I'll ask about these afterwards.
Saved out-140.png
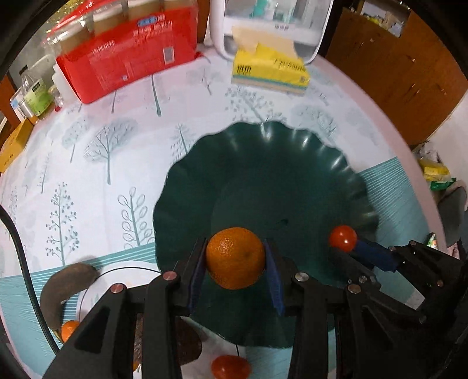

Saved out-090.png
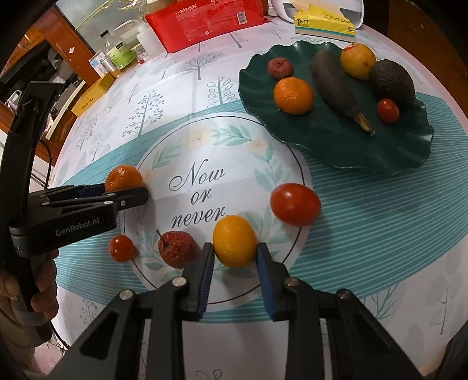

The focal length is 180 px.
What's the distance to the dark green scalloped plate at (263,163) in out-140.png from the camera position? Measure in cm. 20.0 centimetres.
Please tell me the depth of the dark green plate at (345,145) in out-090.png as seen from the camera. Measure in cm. 12.9 centimetres.
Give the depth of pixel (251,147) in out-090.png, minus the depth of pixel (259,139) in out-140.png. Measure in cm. -3.8 centimetres.
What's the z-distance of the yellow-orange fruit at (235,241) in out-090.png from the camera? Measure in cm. 10.5 centimetres.
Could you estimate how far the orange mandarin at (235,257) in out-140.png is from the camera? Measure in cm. 9.5 centimetres.
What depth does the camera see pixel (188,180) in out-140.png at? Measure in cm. 17.3 centimetres.
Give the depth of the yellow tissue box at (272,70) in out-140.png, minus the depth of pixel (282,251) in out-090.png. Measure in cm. 11.1 centimetres.
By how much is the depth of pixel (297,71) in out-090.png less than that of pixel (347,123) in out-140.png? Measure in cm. 7.9 centimetres.
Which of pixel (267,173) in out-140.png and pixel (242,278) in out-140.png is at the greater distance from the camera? Pixel (267,173) in out-140.png.
